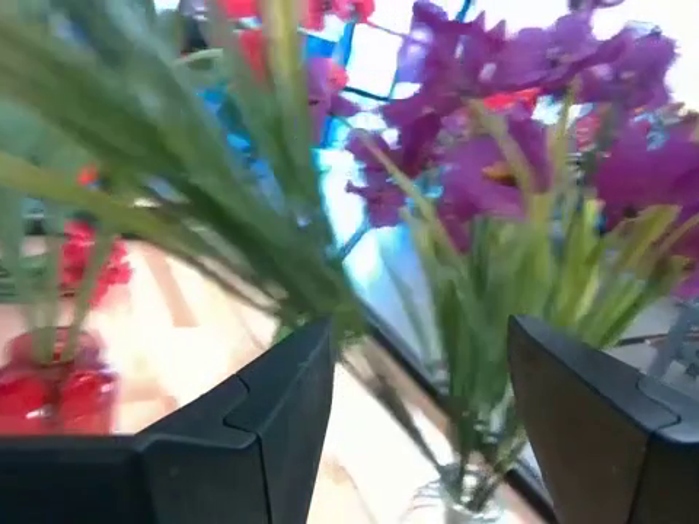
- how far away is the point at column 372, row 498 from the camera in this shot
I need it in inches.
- 13.7 in.
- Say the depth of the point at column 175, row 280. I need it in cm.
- 56.5 cm.
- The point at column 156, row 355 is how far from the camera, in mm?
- 435 mm.
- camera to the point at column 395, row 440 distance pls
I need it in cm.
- 41.3 cm.
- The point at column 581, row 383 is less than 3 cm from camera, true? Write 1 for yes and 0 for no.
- 0
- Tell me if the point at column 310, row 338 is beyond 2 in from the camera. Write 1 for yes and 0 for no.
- 1
